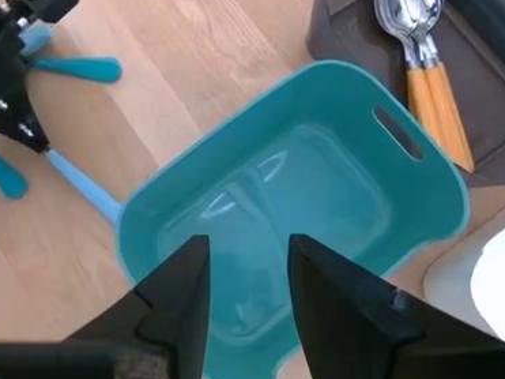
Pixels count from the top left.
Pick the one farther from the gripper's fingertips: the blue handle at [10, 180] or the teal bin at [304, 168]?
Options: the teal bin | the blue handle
the blue handle
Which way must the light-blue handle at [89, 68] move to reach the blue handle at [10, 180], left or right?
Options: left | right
left
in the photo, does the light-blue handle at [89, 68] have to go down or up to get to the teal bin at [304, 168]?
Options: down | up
down
